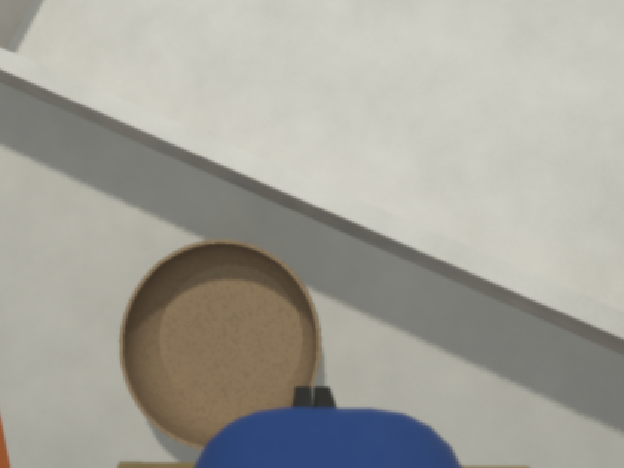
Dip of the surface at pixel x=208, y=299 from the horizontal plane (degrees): 0°
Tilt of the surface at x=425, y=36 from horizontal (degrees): 0°
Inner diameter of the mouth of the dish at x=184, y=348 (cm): 8.3 cm
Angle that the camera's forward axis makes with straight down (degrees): 7°
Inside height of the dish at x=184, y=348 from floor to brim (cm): 2.4 cm
